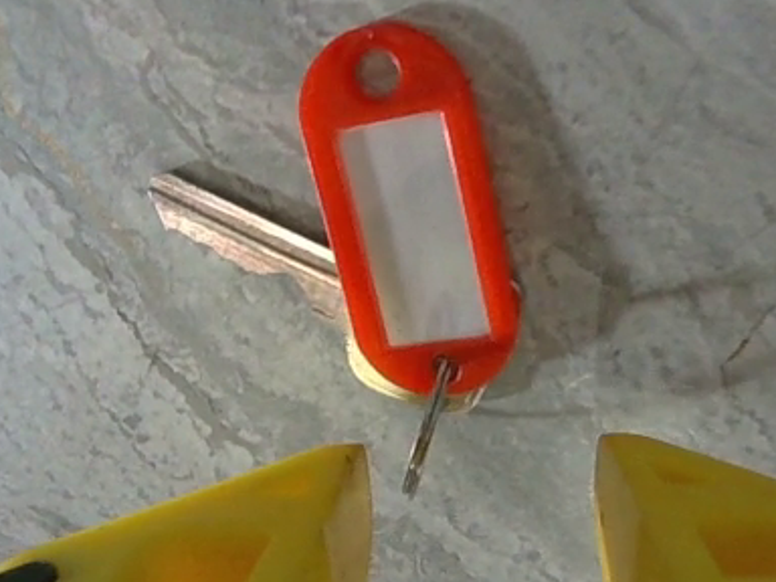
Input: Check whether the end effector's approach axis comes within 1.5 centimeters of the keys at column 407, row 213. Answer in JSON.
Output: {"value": false}
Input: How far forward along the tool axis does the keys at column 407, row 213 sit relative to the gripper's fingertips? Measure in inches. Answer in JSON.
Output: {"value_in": 0.8}
